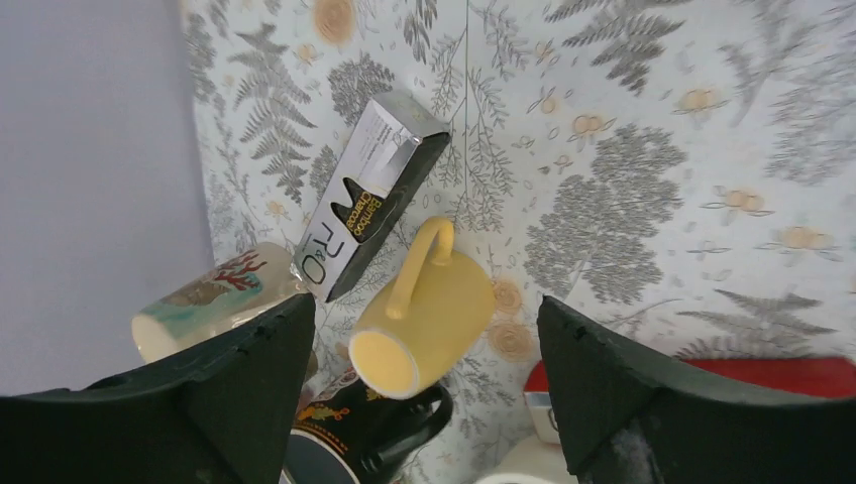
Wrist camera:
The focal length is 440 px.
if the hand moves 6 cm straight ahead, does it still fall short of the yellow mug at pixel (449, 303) Yes.
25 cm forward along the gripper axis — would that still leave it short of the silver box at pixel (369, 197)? No.
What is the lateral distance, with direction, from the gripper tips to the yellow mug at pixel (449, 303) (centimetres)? Looks like 1.6 cm to the right.
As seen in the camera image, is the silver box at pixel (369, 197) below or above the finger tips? In the camera image, the silver box at pixel (369, 197) is above the finger tips.
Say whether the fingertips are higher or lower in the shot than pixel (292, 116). In the shot, the fingertips appear lower than pixel (292, 116).
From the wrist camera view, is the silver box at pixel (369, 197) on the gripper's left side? Yes.
